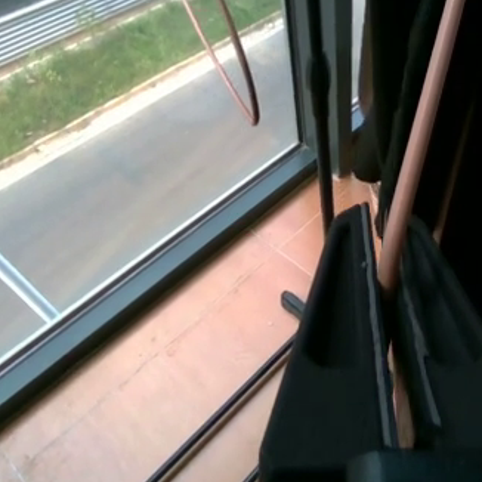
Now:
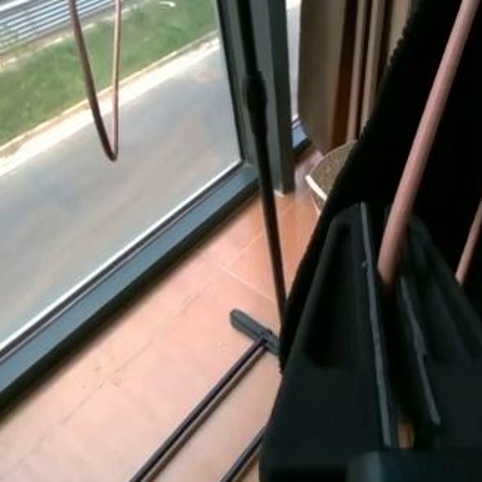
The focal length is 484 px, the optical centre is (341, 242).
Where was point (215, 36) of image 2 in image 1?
[278, 16]
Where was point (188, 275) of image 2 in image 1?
[242, 254]
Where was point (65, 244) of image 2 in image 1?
[129, 217]
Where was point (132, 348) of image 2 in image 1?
[186, 320]
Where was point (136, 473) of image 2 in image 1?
[184, 443]
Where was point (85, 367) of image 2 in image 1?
[142, 335]
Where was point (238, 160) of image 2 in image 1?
[296, 142]
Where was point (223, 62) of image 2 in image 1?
[286, 43]
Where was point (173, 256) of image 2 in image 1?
[229, 234]
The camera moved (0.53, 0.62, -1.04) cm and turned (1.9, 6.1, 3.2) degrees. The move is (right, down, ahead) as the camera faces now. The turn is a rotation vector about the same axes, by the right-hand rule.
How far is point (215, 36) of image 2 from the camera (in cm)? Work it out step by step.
Same point in image 1: (278, 16)
Lens distortion: small
Corrected for the turn = (278, 16) rotated by (-1.9, -6.1, -3.2) degrees = (214, 36)
Shift in x = 214 − 215 = -1 px, too small to triangulate
Depth ≈ 126.4 cm
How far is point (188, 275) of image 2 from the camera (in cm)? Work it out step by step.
Same point in image 1: (242, 254)
Lens distortion: small
Corrected for the turn = (242, 254) rotated by (-1.9, -6.1, -3.2) degrees = (188, 278)
Shift in y = 278 − 275 = 3 px, too small to triangulate
Depth ≈ 134.0 cm
